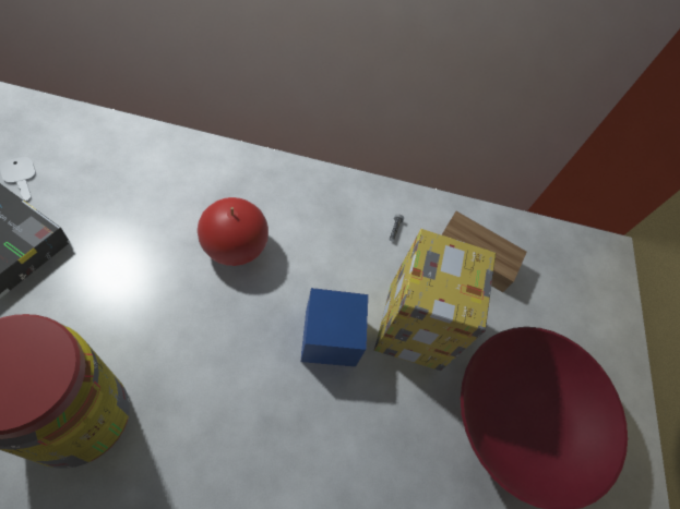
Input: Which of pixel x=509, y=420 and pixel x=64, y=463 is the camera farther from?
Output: pixel x=509, y=420
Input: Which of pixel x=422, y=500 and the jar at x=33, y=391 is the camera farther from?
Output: pixel x=422, y=500
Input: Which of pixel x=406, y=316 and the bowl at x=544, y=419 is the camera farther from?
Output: the bowl at x=544, y=419
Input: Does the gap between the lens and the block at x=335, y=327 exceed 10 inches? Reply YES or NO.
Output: YES
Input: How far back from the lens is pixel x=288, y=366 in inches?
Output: 18.7 inches
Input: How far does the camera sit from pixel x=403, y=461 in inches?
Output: 17.6 inches
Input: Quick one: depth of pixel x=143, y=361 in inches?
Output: 18.1 inches
